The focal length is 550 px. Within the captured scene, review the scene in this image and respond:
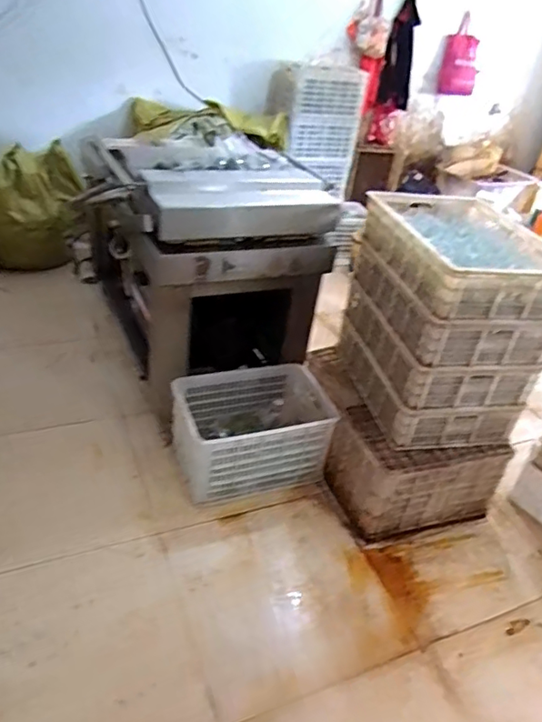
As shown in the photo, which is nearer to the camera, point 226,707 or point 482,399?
point 226,707

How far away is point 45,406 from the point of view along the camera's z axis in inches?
81.67

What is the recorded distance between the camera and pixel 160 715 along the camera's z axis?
4.316ft

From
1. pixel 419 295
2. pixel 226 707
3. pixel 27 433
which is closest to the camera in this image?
pixel 226 707

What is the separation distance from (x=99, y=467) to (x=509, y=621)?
1.366 m

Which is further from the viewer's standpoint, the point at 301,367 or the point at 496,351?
the point at 301,367

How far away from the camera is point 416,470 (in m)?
1.670

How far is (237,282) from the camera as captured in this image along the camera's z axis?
1.800 m

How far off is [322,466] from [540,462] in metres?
0.705

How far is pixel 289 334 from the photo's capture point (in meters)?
2.074

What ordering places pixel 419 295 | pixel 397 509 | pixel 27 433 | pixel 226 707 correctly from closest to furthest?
1. pixel 226 707
2. pixel 419 295
3. pixel 397 509
4. pixel 27 433

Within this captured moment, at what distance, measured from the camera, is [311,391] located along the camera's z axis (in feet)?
6.807

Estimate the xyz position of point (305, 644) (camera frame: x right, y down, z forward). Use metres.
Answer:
(0.093, 0.770, 1.489)

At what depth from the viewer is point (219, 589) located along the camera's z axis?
1585 mm

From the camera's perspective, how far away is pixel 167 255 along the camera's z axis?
1604 mm

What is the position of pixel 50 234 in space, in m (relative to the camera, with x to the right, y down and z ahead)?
(-1.031, -0.593, 2.562)

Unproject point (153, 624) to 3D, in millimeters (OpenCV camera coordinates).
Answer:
(-319, 714, 1486)

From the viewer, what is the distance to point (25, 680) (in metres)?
1.328

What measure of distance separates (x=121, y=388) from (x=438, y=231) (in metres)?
1.292

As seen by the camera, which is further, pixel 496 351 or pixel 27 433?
pixel 27 433

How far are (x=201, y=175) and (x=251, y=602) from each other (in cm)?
129.9

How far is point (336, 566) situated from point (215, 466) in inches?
19.13

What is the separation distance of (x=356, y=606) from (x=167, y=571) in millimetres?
559
